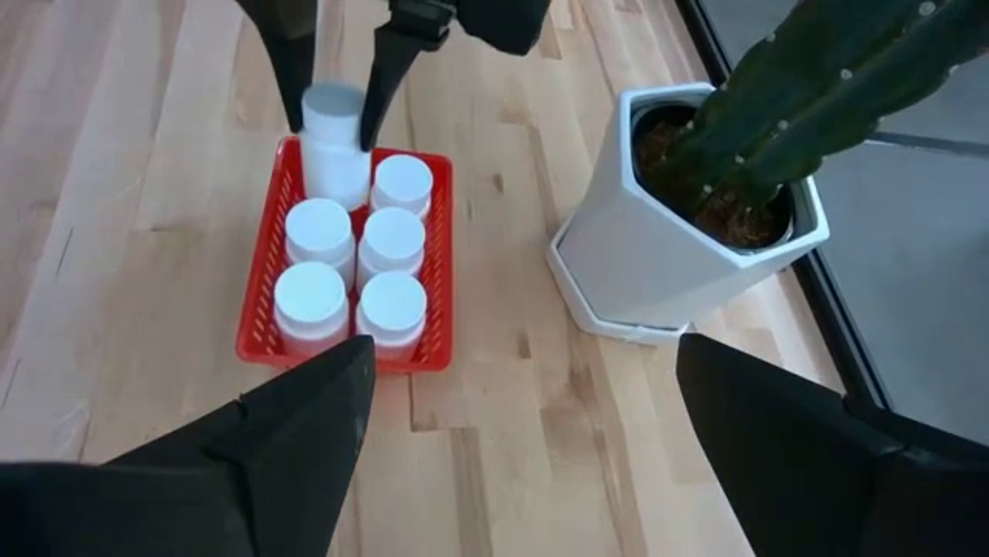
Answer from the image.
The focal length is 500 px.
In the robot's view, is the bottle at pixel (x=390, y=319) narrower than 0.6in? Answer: No
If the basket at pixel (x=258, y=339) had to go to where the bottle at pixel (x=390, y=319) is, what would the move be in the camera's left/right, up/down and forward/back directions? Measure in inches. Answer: Right by 3in, then up by 0in, then forward by 0in
